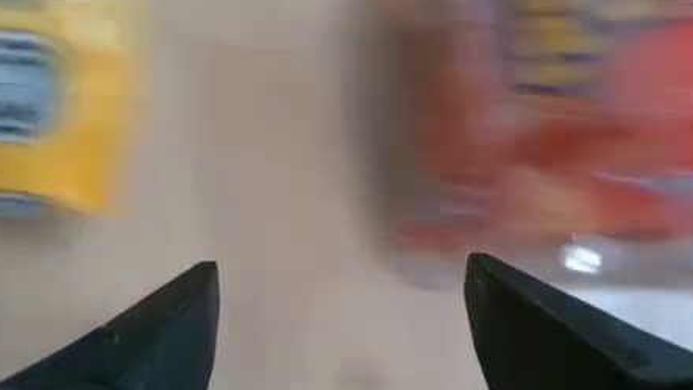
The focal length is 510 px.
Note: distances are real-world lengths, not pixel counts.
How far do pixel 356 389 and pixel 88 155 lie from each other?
10.7cm

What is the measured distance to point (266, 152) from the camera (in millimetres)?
172

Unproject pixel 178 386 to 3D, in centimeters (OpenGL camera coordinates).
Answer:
(-2.6, -2.9, -7.5)

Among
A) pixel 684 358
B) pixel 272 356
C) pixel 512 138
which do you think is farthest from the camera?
pixel 512 138

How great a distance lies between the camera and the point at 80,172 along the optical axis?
0.135m

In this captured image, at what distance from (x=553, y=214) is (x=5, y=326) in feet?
0.549

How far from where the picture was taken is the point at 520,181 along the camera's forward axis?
178 mm

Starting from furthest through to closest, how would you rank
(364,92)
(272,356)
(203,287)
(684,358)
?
(364,92) → (272,356) → (203,287) → (684,358)

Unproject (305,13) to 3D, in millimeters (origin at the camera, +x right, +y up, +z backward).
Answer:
(-17, 73, -205)

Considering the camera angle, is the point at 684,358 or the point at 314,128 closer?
the point at 684,358

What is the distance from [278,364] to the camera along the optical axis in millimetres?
144

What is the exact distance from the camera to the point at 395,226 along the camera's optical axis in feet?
0.626

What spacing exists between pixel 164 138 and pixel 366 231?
0.249ft

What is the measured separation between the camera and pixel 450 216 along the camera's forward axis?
0.646 feet

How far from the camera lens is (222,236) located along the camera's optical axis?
0.151 metres

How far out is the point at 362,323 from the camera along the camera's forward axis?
167 mm

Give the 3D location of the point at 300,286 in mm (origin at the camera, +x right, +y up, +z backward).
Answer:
(-15, -28, -157)

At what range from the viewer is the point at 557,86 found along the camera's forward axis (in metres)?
0.168

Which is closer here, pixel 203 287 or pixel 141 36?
pixel 203 287

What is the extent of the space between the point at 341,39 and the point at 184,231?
0.110 metres

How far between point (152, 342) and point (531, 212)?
0.478ft

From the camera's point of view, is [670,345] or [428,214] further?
[428,214]

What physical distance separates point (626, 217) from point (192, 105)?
0.482ft
